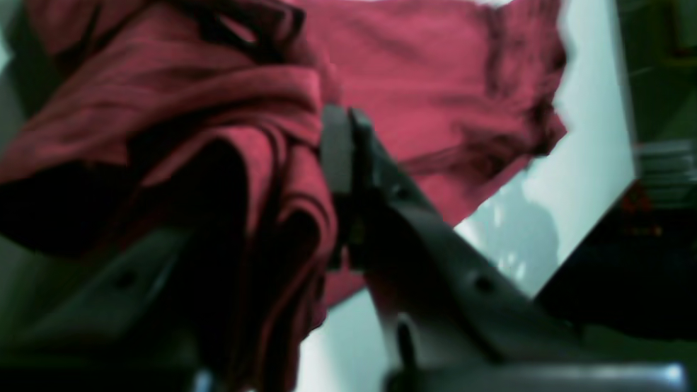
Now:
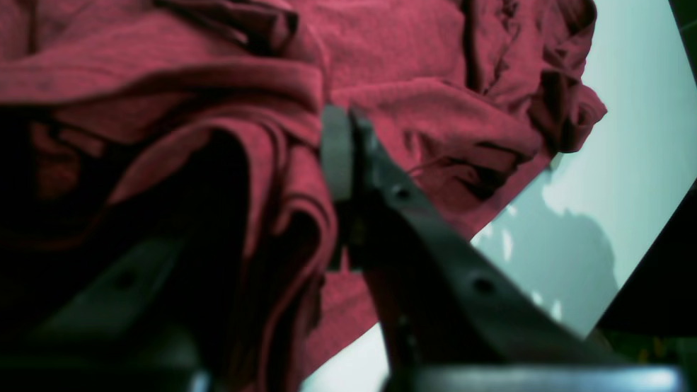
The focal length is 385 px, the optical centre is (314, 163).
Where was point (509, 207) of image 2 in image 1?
[496, 195]
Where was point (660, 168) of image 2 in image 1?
[597, 184]
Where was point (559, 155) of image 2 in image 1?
[532, 159]
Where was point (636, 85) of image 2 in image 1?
[587, 116]
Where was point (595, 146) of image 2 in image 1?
[556, 157]
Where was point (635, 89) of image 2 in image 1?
[586, 120]
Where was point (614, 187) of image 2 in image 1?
[565, 190]
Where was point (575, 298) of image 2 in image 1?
[534, 265]
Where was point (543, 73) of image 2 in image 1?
[531, 95]
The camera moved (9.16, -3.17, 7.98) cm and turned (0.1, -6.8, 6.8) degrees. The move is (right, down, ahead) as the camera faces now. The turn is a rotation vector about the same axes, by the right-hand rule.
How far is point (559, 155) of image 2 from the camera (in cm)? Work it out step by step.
Match in image 1: (532, 159)
Lens distortion: small
Without the rotation = (532, 159) rotated by (-0.1, 6.8, -6.8) degrees = (595, 129)
Shift in x = 595 − 559 = 36 px
Pixels from centre = 595 − 314 = 281 px
Depth = (focal length × move right − pixels from centre × move ahead) ÷ shift = (385 × 9.16 − 281 × 7.98) ÷ 36 = (3526.6 − 2242.38) ÷ 36 = 1284.22 ÷ 36 = 35.7 cm
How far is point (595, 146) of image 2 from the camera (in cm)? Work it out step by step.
Match in image 1: (556, 157)
Lens distortion: small
Without the rotation = (556, 157) rotated by (-0.1, 6.8, -6.8) degrees = (622, 123)
Shift in x = 622 − 595 = 27 px
Pixels from centre = 622 − 314 = 308 px
Depth = (focal length × move right − pixels from centre × move ahead) ÷ shift = (385 × 9.16 − 308 × 7.98) ÷ 27 = (3526.6 − 2457.84) ÷ 27 = 1068.76 ÷ 27 = 39.6 cm
